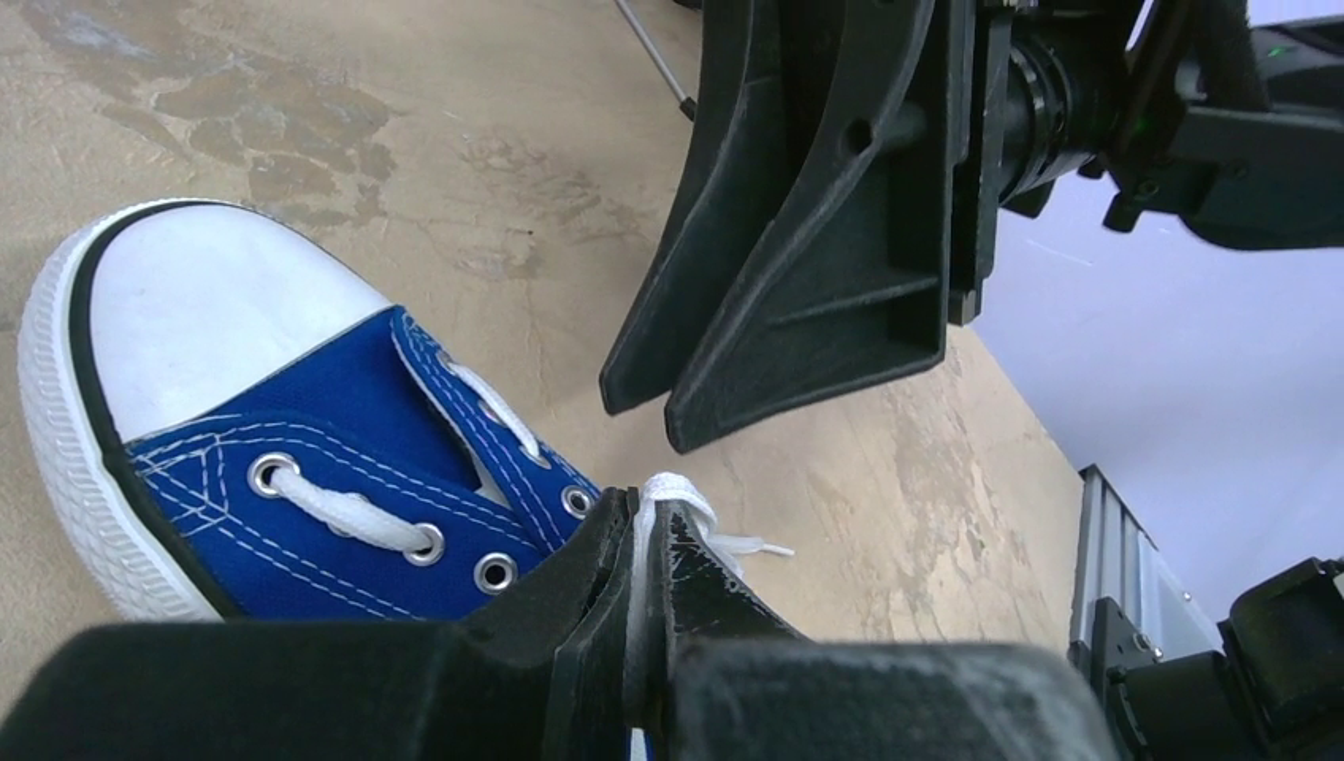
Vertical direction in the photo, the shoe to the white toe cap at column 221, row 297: up.
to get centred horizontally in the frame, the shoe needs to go right.
